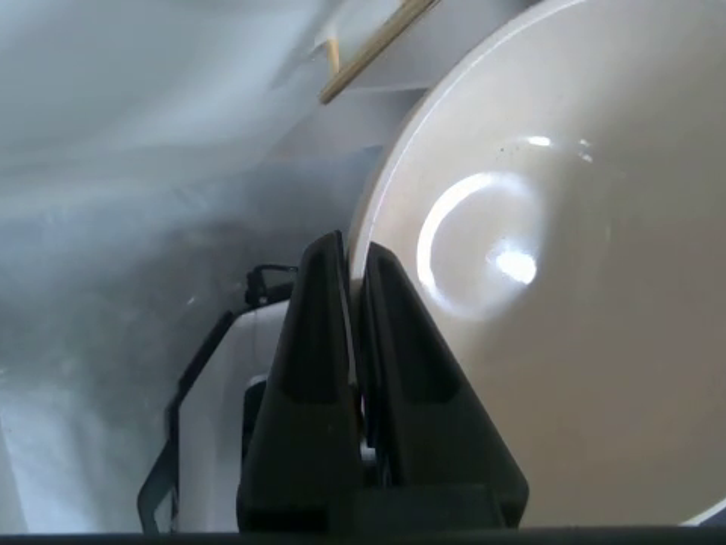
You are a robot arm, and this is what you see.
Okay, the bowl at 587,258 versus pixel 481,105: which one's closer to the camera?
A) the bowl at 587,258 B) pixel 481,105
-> B)
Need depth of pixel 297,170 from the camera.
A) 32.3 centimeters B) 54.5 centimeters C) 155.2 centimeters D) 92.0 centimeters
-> D)
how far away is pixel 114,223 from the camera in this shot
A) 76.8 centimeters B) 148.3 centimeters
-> A)
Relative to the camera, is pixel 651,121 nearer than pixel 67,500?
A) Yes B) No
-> A)
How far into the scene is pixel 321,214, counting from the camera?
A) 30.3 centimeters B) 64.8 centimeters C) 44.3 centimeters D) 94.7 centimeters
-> D)
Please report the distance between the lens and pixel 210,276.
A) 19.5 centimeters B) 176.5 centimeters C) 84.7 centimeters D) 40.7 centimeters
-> C)
